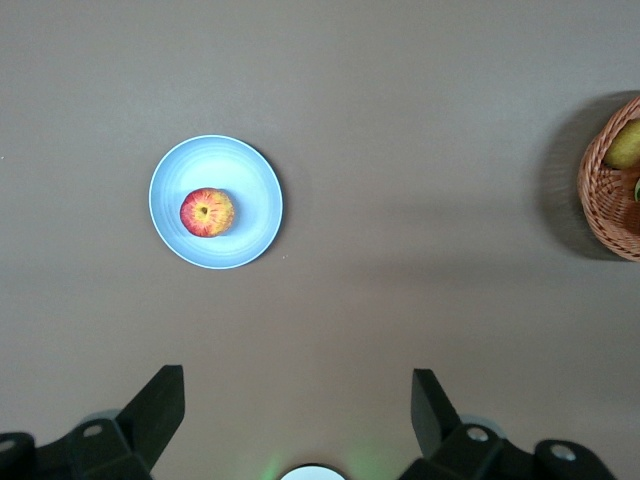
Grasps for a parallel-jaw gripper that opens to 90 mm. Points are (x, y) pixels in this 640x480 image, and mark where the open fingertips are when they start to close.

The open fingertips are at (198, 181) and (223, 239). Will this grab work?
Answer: Yes

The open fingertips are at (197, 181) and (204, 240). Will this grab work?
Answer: Yes

